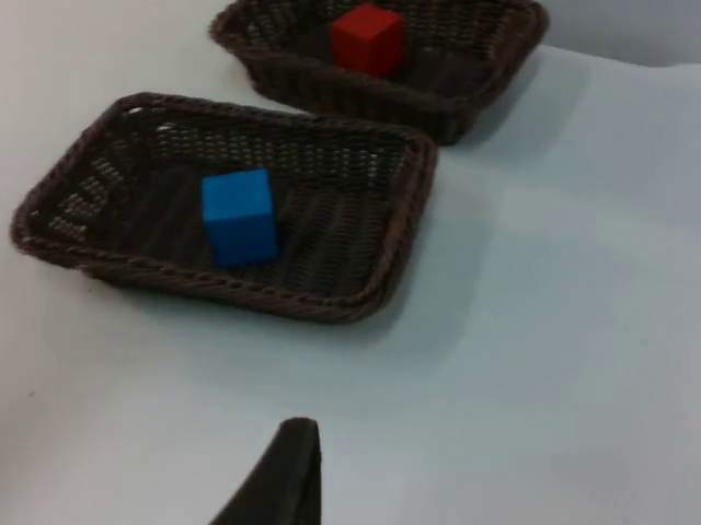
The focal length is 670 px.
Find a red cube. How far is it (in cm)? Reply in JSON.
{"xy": [368, 33], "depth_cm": 62.2}
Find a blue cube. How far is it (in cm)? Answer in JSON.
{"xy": [237, 199], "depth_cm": 48.9}
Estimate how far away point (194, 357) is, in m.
0.476
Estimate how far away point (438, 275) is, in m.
0.514
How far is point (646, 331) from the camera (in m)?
0.469
